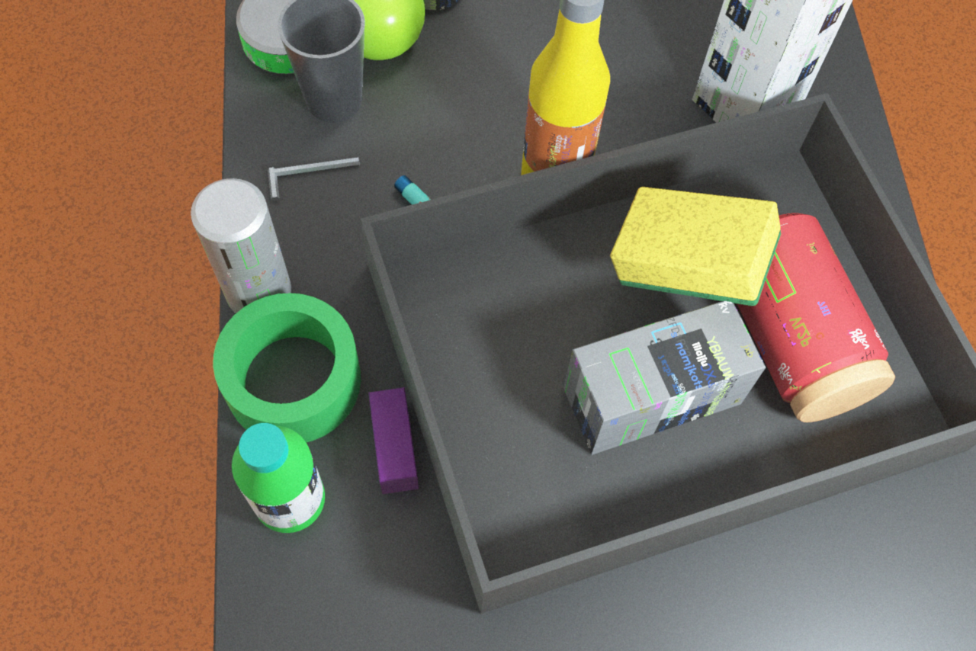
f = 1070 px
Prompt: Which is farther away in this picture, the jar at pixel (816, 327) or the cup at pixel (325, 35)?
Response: the cup

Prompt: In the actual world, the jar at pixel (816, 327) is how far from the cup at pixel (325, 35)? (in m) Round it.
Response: 0.48 metres

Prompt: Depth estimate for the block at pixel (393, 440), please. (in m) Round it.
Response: 0.79 metres

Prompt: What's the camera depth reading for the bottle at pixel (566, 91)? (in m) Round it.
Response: 0.79 metres

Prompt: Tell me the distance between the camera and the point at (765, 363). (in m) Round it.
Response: 0.86 metres

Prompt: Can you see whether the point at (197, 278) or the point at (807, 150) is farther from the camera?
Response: the point at (197, 278)

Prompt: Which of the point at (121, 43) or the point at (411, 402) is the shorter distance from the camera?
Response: the point at (411, 402)

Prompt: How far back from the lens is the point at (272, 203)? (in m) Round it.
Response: 0.91 metres

